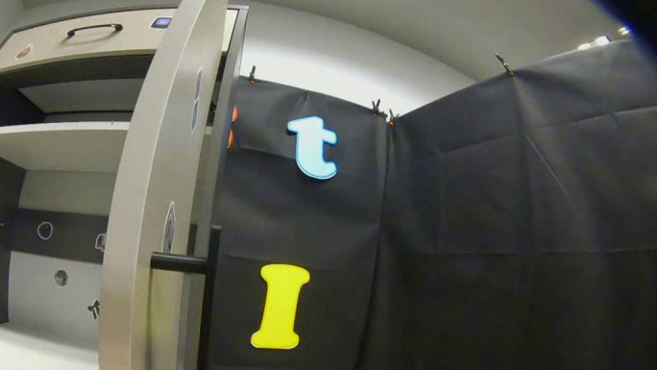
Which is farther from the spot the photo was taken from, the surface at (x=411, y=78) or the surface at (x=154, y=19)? the surface at (x=411, y=78)
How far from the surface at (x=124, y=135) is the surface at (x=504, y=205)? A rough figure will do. 83 cm
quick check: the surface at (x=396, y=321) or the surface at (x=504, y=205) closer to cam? the surface at (x=504, y=205)
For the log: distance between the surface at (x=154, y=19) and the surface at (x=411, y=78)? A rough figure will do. 137 cm
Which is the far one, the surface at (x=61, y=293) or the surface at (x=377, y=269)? the surface at (x=377, y=269)
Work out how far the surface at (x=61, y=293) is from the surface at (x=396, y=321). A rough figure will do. 92 cm
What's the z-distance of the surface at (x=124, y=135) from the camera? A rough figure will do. 37 cm
